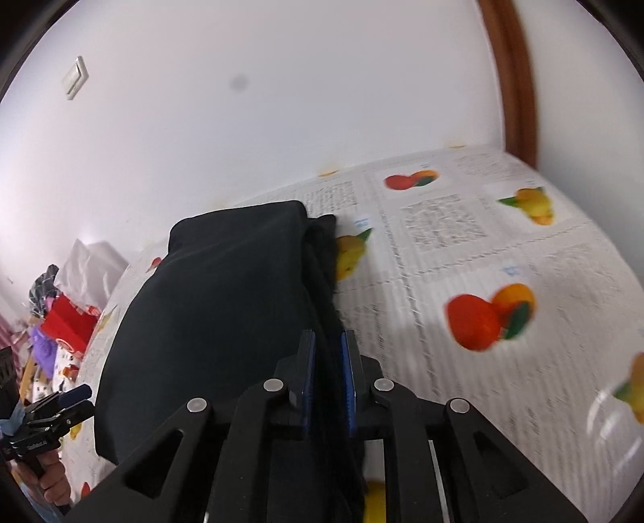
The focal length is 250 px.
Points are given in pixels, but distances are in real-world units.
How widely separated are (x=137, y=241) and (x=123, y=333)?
452 millimetres

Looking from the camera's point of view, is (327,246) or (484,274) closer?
(484,274)

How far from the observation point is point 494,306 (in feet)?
0.54

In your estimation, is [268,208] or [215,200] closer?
[268,208]

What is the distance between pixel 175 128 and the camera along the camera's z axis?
33.6 cm

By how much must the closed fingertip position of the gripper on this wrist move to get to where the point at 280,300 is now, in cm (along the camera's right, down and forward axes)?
(-2.9, -1.8, 2.6)

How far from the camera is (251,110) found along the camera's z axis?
0.33m

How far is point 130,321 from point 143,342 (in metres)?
0.05

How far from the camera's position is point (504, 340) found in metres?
0.14

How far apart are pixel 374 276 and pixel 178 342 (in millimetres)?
177

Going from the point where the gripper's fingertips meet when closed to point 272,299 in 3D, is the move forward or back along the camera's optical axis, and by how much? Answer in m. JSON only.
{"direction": "forward", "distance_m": 0.028}

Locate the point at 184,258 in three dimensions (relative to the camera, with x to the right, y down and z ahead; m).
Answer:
(-0.152, -0.015, 0.239)

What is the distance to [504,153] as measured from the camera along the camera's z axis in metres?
0.32

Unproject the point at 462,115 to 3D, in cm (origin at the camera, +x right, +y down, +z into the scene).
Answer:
(25.4, -29.1, 33.9)

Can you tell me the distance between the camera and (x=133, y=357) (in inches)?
6.09

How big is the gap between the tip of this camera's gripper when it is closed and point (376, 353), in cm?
6.7

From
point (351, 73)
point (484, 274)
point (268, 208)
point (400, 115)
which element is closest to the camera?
point (484, 274)

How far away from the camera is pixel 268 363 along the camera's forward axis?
12.8cm

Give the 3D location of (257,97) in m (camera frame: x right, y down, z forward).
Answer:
(-0.109, -0.281, 0.317)

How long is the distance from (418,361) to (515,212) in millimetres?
213

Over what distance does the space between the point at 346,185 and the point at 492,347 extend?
1.033 ft

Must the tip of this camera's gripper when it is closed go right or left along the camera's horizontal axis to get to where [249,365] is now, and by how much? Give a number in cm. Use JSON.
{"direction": "left", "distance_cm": 4.4}

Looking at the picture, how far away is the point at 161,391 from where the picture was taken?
0.13 m

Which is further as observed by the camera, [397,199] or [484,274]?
[397,199]

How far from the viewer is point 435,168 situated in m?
0.34

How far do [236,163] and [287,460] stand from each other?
443 mm

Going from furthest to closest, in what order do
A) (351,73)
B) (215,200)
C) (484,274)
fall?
1. (215,200)
2. (351,73)
3. (484,274)
